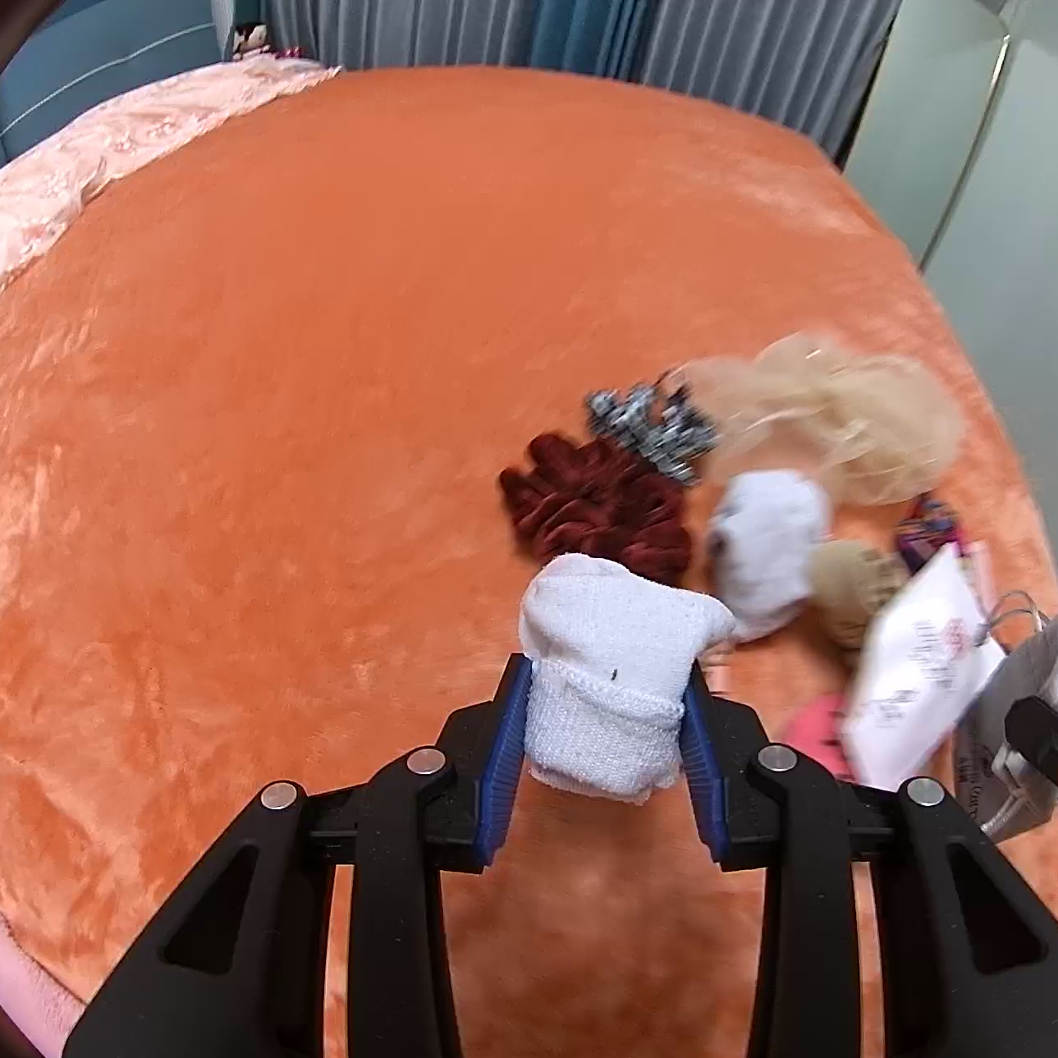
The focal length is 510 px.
the white sock at (772, 516) vs the beige tulle scrunchie at (873, 428), which is further away
Answer: beige tulle scrunchie
how long is the white sock at (772, 516) actually, not in the image
Answer in mm. No need to be exact. Number only.
Answer: 75
i need the depth for the orange bedspread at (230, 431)
Answer in mm. No need to be exact. Number only.
Answer: 221
